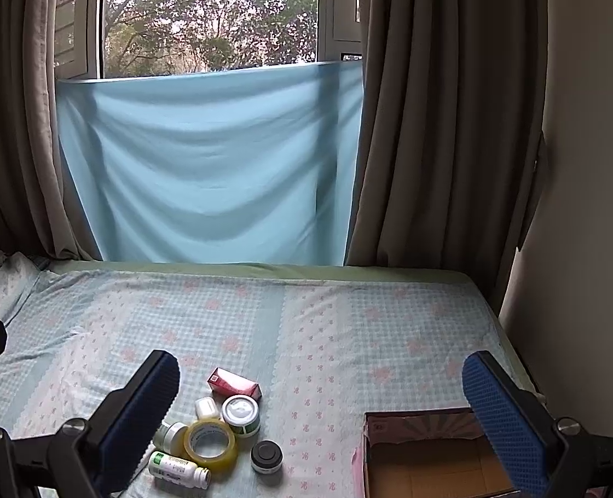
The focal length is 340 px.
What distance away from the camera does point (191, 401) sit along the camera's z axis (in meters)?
0.62

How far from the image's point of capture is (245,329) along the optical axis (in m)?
0.81

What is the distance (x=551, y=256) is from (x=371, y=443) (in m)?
0.72

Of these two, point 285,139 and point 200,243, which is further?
point 200,243

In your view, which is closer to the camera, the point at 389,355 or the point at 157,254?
the point at 389,355

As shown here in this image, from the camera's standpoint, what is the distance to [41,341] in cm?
71.8

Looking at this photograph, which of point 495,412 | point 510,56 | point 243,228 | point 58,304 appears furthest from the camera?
point 243,228

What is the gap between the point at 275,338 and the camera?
788 millimetres

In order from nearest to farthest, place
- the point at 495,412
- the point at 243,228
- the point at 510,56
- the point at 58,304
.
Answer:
the point at 495,412 < the point at 510,56 < the point at 58,304 < the point at 243,228

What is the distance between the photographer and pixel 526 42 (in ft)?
2.20

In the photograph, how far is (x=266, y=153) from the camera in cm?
111.9

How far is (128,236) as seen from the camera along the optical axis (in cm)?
129.0

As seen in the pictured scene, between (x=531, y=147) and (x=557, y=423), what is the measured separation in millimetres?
970

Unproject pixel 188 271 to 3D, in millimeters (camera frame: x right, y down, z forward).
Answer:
(-372, 68, 1015)

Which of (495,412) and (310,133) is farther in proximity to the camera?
(310,133)

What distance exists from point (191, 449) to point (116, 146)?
3.629ft

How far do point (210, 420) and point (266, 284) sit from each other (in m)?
0.46

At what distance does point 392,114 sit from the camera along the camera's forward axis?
0.84 m

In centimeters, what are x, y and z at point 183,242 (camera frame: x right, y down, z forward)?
(-49.3, -2.7, 129.0)

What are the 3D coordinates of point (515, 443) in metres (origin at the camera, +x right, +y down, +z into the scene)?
(0.060, 0.056, 0.072)

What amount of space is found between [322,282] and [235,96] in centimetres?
67.4

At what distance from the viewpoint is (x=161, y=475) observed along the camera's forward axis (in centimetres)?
44.0

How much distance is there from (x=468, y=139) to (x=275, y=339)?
2.531 feet
